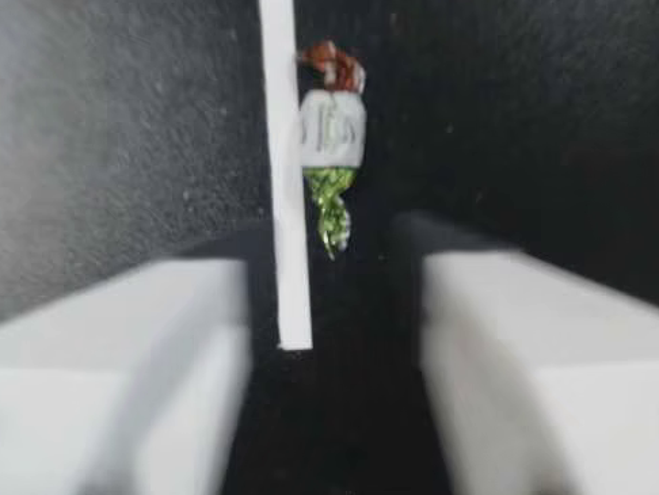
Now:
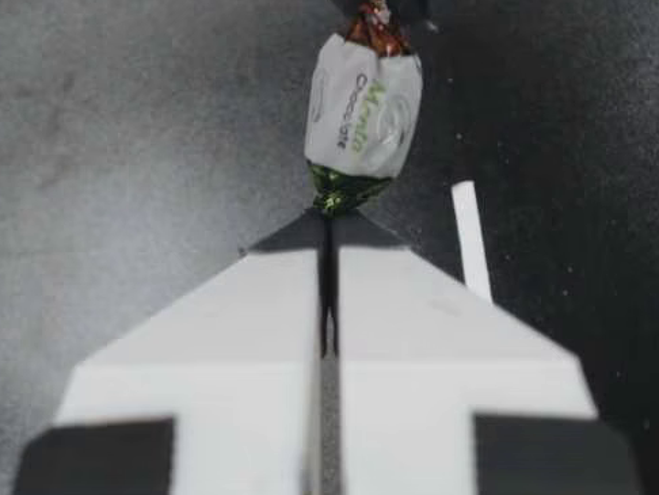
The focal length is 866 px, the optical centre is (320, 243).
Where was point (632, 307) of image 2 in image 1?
[479, 55]
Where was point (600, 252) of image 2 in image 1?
out of view
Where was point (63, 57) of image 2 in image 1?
out of view
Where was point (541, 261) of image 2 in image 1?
out of view
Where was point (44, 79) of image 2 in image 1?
out of view
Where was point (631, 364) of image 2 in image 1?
[469, 131]
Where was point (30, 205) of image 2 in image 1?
out of view
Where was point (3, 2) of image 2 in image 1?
out of view
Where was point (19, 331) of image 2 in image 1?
out of view
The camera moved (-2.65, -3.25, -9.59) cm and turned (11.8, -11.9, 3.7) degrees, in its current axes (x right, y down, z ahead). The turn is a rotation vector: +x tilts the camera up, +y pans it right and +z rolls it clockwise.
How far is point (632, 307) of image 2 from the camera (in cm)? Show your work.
Match in image 1: (479, 55)
Lens distortion: small
Without the rotation = (479, 55) rotated by (-11.8, 11.9, -3.7) degrees = (662, 215)
Disparity in y = 215 - 307 = -92 px
Pixels from centre = 215 - 243 = -28 px
Depth = (focal length * move down - pixels from centre * move ahead) / disparity = (866 * (-3.25) - (-28) * (-9.59)) / (-92) = (-2814.5 - 268.52) / (-92) = -3083.02 / (-92) = 33.5 cm
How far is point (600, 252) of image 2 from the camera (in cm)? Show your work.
Match in image 1: out of view, so can't triangulate
Depth by eye: about 34.2 cm
